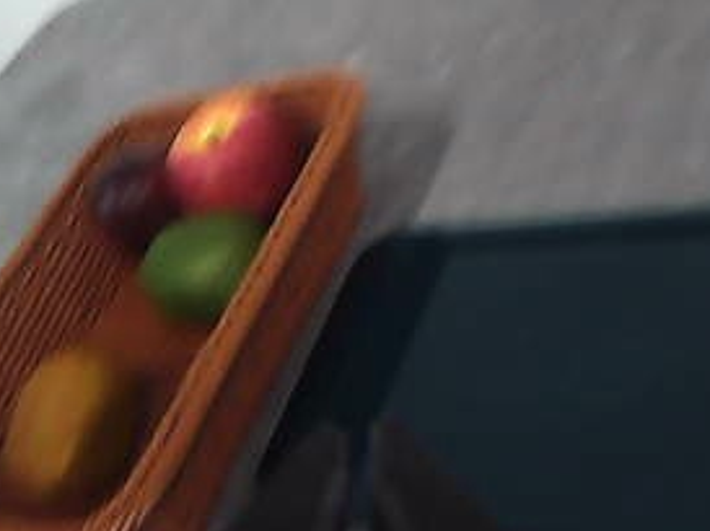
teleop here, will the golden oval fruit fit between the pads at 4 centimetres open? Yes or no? No.
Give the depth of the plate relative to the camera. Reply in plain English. The plate appears at a camera distance of 43.8 centimetres.
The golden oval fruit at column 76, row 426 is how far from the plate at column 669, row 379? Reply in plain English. A string stretched from the plate to the golden oval fruit would measure 25.5 centimetres.
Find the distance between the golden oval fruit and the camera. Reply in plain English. The distance from the camera to the golden oval fruit is 51.5 centimetres.
